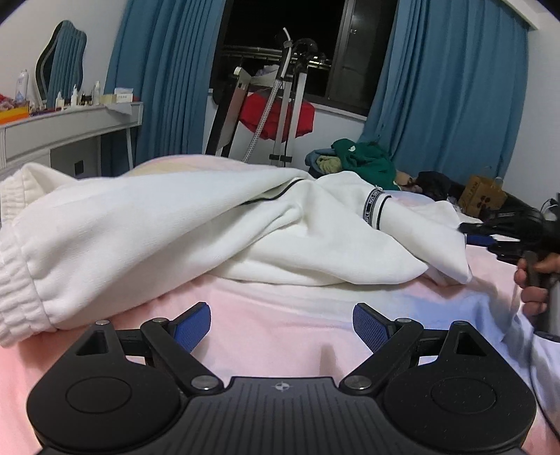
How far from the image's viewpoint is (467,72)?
1260mm

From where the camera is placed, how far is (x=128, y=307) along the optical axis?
0.188m

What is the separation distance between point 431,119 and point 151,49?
81.17 inches

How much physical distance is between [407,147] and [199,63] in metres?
1.555

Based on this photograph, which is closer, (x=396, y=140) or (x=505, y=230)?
(x=505, y=230)

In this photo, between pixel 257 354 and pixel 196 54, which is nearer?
pixel 257 354

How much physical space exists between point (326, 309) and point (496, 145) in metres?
2.339

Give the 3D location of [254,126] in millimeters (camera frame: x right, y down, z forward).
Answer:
(-145, -626, 1290)

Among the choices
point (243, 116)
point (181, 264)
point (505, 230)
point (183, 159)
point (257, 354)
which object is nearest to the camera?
point (257, 354)

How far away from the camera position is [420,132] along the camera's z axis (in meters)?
1.566

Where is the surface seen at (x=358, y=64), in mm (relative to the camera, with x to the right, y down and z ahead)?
(560, -1330, 1536)

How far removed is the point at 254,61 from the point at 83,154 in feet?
5.145

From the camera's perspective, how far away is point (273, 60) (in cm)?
184.7

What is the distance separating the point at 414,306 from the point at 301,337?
0.172 meters

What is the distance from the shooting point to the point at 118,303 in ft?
0.587

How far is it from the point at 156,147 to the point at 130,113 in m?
0.377

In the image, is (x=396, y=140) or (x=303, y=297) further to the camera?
(x=396, y=140)

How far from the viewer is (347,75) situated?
158.7 centimetres

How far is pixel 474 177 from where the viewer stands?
1.539 m

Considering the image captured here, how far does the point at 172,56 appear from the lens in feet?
4.382

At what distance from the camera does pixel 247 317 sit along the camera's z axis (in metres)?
0.223

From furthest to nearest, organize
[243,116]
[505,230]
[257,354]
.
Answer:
[243,116] → [505,230] → [257,354]

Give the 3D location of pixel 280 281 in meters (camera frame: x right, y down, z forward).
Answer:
(-0.001, 0.039, 0.275)
